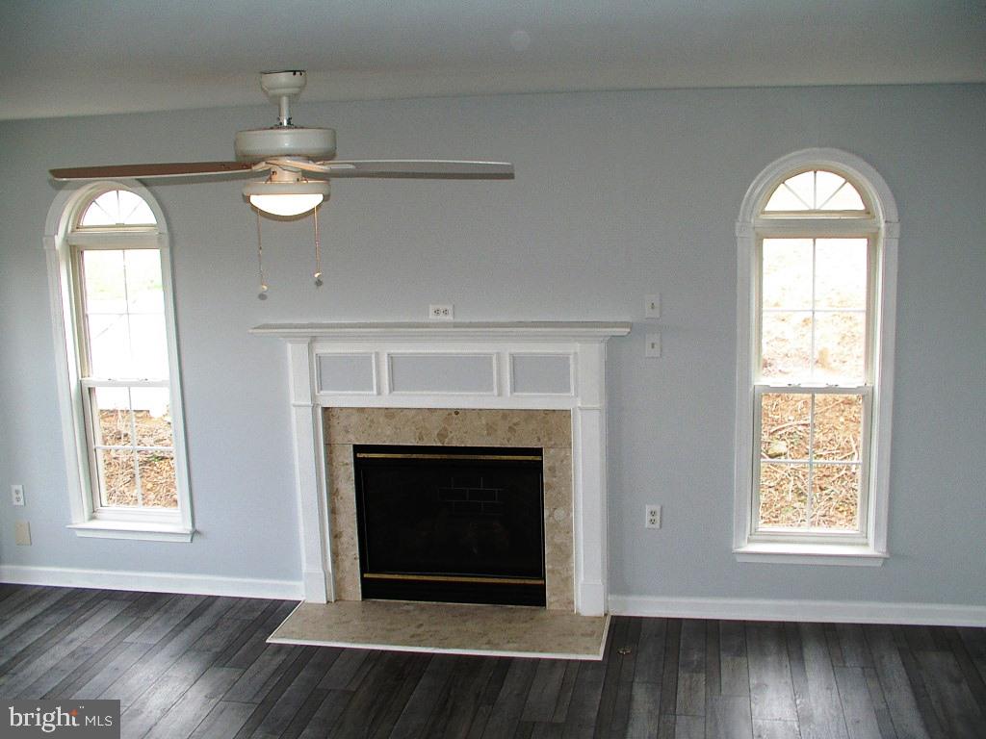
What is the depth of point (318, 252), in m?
3.37
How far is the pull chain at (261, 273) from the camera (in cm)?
338.0
